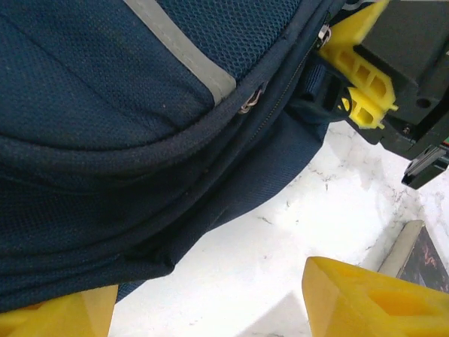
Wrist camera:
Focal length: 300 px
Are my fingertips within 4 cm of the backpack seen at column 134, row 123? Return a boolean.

false

